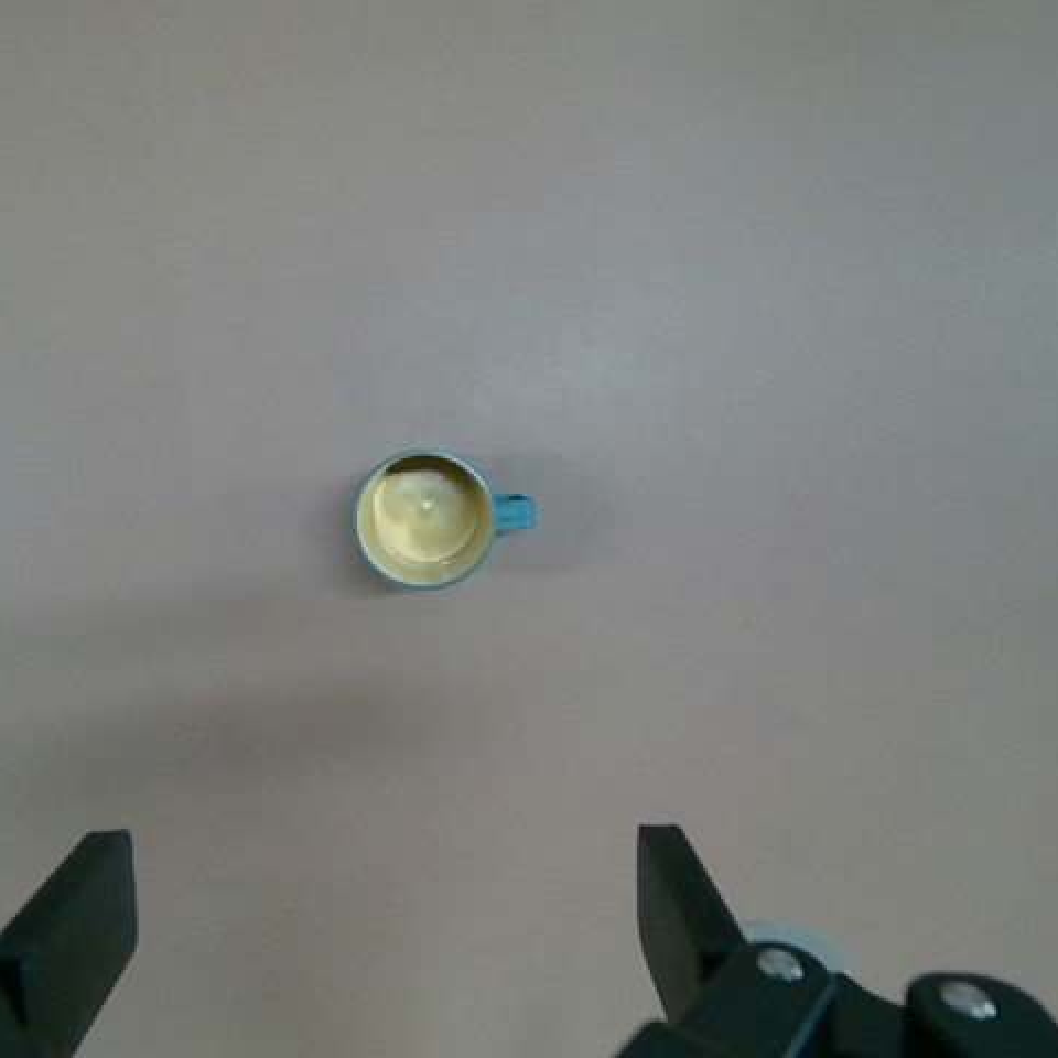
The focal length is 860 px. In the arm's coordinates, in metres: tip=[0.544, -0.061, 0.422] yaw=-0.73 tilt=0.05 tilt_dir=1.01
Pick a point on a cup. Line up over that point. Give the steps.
Cup: pixel (430, 519)
Where the gripper would land: (427, 583)
Offset right in the picture ≈ 0.002 m
Offset up in the picture ≈ 0.041 m
Picture right, in the arm's axes = (cos(yaw), sin(yaw)) = (cos(-0.73), sin(-0.73)) = (0.745, -0.667)
Picture up, in the arm's axes = (-sin(yaw), cos(yaw)) = (0.667, 0.745)
Move = offset right × picture right + offset up × picture up = 0.002 × (0.745, -0.667) + 0.041 × (0.667, 0.745) = (0.029, 0.029) m
New position = tip + move = (0.544, -0.061) + (0.029, 0.029) = (0.573, -0.032) m
Length of the move = √(0.029² + 0.029²) = 0.041 m
Lined up before the move (within 0.02 m)? 0.041 ≥ 0.02, so no
